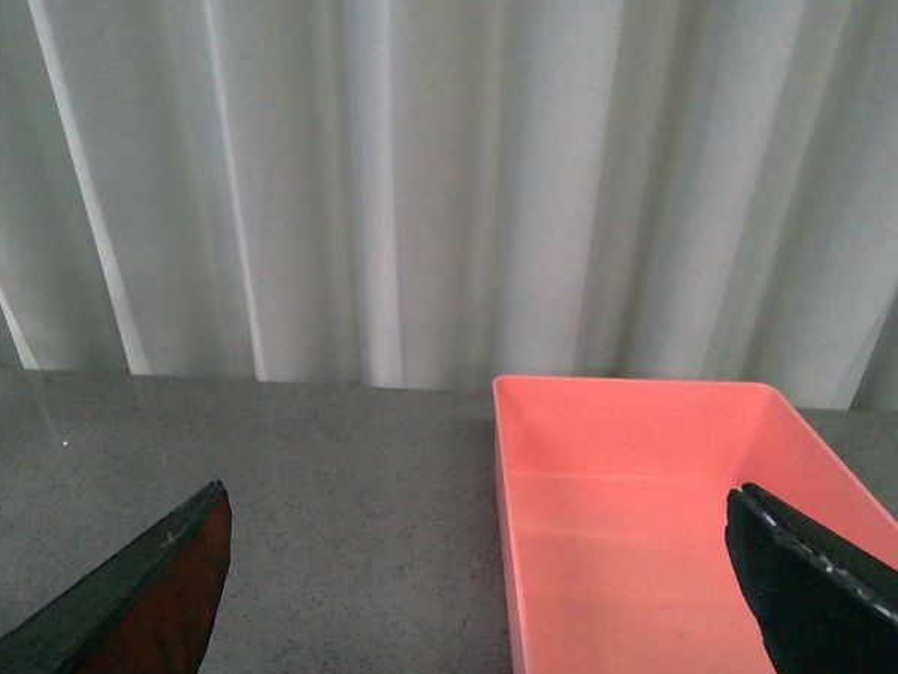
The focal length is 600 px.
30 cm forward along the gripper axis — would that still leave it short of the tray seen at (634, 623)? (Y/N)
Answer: N
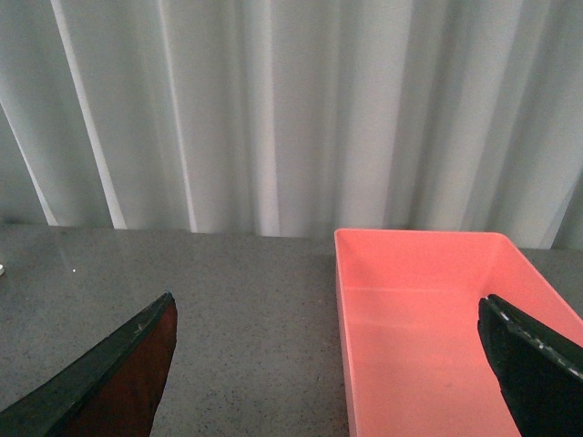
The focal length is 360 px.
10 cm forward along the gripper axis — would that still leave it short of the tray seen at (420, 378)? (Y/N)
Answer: Y
